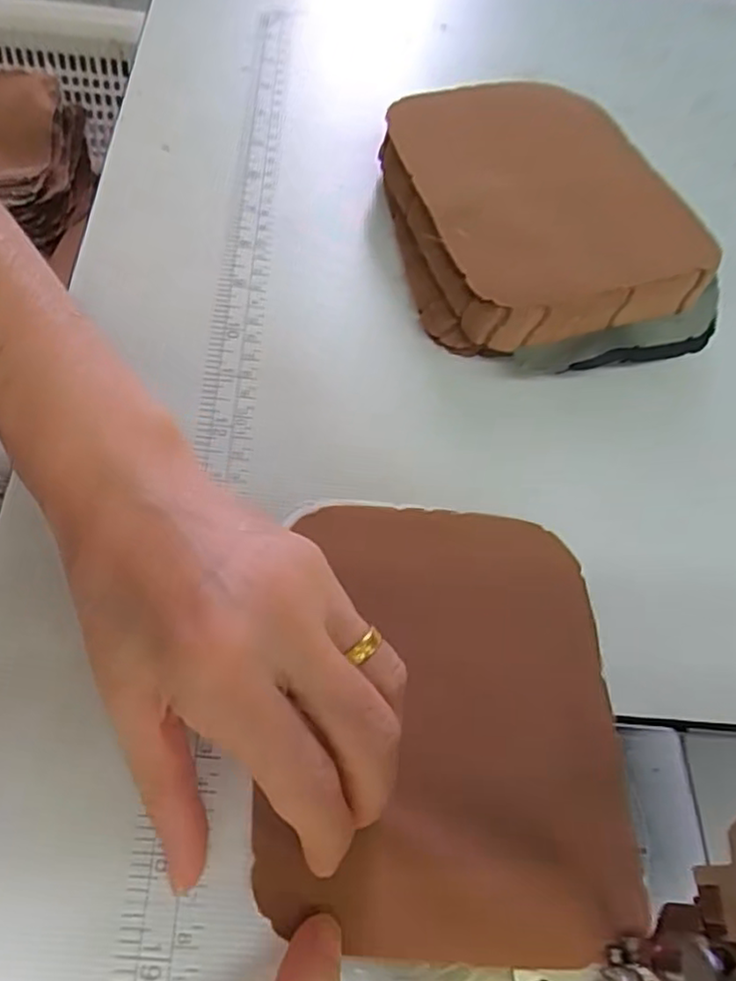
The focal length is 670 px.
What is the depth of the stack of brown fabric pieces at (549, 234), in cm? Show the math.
Endpoints: (398, 243), (719, 245)
True size ≈ 15.3 cm
Apparent size = √((719 − 398)² + (245 − 243)²) = 321 px
Depth = focal length × true size / apparent size = 670 × 15.3 / 321 = 31.9 cm
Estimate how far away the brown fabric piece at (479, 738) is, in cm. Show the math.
Endpoints: (450, 511), (450, 963)
True size ≈ 15.1 cm
Apparent size = 963 − 511 = 452 px
Depth = focal length × true size / apparent size = 670 × 15.1 / 452 = 22.4 cm
